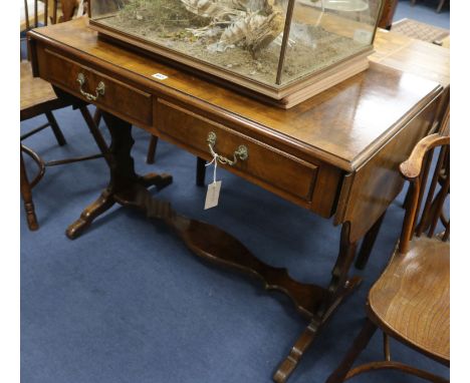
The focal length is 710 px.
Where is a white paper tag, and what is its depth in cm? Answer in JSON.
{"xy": [213, 195], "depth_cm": 177.1}
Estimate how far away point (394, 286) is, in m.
1.694
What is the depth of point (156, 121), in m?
1.802
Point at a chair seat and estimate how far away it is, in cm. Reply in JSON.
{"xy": [417, 297], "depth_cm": 167.0}
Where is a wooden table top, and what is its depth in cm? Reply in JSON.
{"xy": [303, 123], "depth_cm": 164.2}
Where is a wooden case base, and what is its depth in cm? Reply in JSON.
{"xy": [238, 80], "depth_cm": 169.9}
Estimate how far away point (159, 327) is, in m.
2.079
